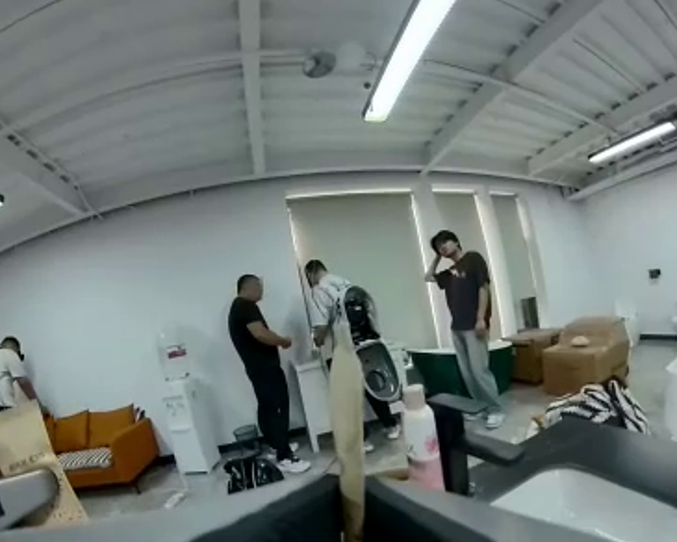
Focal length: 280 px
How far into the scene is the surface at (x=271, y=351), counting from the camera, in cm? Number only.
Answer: 221.6
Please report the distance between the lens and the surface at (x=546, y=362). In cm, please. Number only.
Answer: 225.9
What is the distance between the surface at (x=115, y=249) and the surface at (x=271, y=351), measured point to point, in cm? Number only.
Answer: 206.4
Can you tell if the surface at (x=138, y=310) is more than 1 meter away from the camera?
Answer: Yes
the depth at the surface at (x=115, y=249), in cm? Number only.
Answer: 260.4
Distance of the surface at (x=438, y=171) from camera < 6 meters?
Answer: Yes
